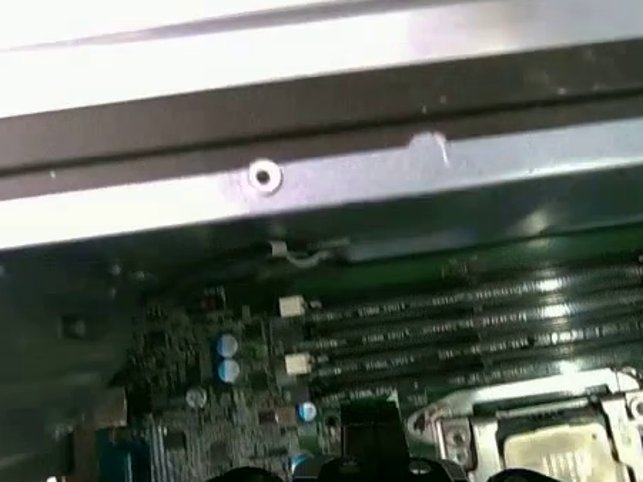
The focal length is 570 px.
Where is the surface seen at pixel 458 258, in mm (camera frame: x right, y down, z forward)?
(54, 7, 223)

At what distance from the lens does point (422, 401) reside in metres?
0.215

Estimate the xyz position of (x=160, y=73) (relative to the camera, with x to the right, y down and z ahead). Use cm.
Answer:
(-7.4, -7.7, 25.8)

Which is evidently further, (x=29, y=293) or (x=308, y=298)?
(x=308, y=298)

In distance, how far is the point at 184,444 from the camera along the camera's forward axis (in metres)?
0.215

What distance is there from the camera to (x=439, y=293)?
8.70 inches

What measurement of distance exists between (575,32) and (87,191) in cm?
25.6

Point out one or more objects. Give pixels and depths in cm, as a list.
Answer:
- cpu cover (539, 391): 21.3 cm

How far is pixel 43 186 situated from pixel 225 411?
0.512ft

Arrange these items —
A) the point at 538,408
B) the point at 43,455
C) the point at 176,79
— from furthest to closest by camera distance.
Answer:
the point at 176,79 → the point at 538,408 → the point at 43,455

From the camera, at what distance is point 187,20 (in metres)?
0.264

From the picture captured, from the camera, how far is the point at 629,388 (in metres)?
0.213

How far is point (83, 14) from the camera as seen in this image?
26.5 centimetres

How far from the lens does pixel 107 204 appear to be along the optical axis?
7.7 cm

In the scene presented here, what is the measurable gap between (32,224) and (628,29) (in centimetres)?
27.9

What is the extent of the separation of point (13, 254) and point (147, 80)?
195mm

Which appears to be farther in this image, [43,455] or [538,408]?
[538,408]

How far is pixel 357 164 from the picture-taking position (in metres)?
0.077
